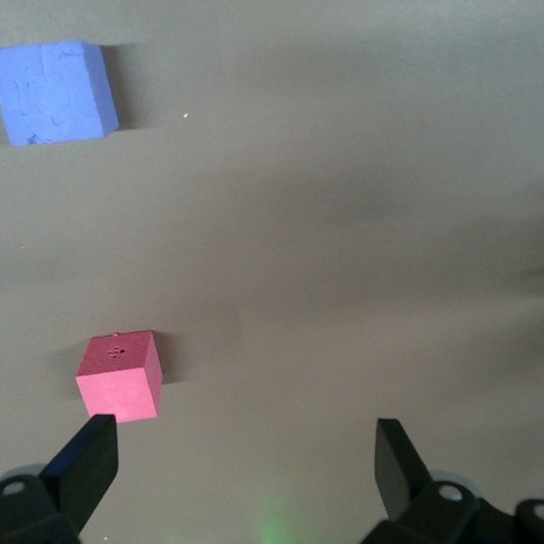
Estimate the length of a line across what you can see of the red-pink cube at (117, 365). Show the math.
True size: about 8.2 cm
Edge pixels: (113, 335), (125, 421)
Apparent size = sqrt((125 - 113)^2 + (421 - 335)^2) = 87 px
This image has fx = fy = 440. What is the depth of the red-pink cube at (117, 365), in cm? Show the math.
Distance = focal length * true size / apparent size = 440 * 8.2 / 87 = 41.5 cm
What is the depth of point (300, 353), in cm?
47.3
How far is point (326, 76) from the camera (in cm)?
35.6
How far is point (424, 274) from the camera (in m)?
0.452
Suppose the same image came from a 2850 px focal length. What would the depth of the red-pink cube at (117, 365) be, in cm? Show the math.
Distance = focal length * true size / apparent size = 2850 * 8.2 / 87 = 268.6 cm
